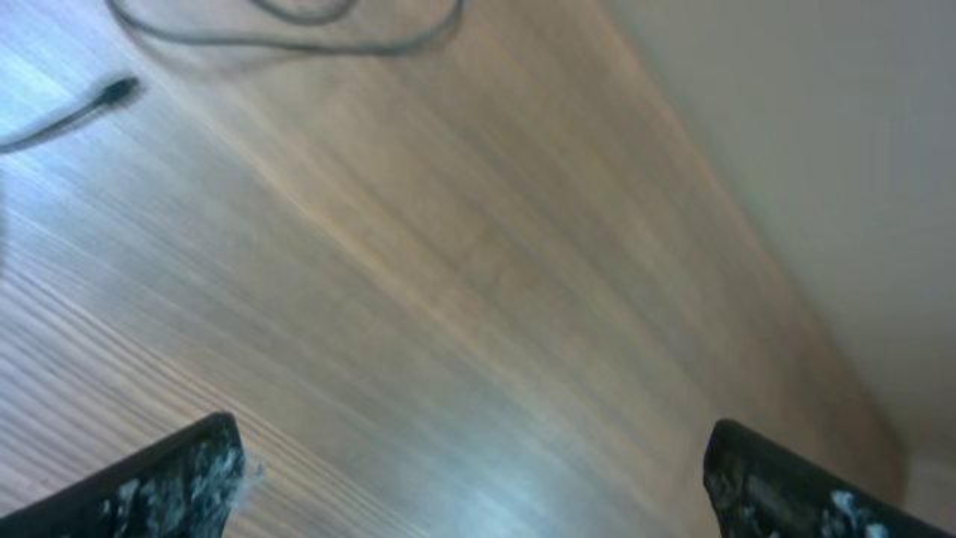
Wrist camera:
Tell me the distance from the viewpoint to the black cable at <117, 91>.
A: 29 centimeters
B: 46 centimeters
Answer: A: 29 centimeters
